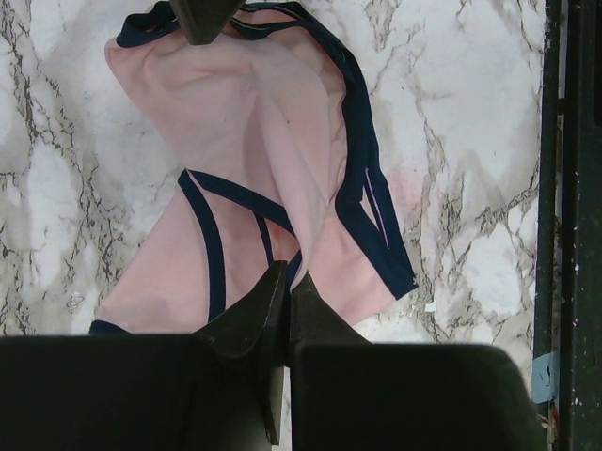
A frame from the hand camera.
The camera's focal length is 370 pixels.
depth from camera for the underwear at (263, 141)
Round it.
~18 centimeters

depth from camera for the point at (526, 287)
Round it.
~24 centimeters

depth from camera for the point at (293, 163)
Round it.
~18 centimeters

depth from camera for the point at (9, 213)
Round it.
~19 centimeters

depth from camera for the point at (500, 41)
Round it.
~24 centimeters

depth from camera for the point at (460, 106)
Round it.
~23 centimeters

